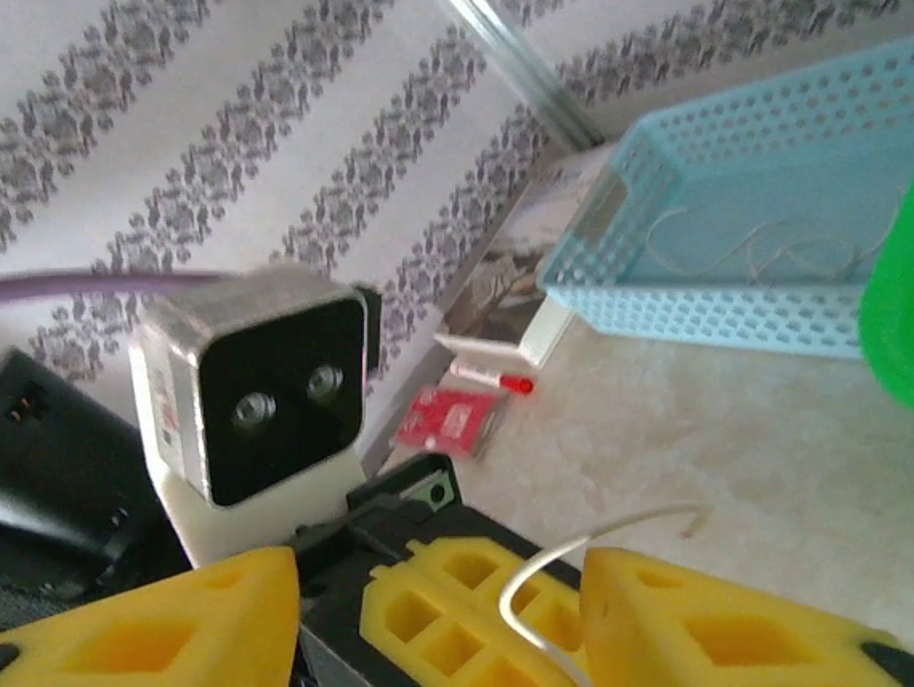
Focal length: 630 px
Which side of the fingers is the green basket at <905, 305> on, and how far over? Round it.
22 cm to the right.
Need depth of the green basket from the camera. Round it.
~29 cm.
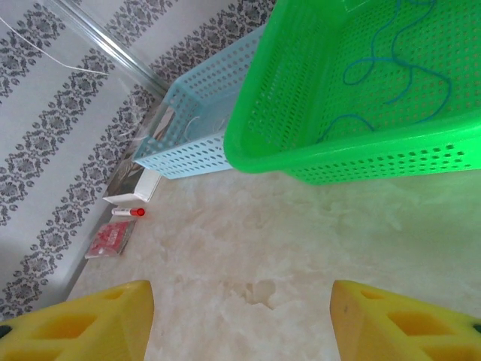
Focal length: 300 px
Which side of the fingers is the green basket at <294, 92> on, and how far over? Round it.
7 cm to the right.
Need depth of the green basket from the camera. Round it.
~37 cm.
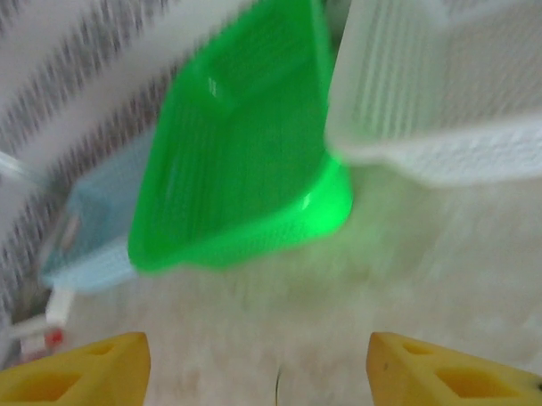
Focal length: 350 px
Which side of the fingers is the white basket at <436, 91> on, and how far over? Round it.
17 cm to the right.
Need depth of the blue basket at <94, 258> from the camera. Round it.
~48 cm.
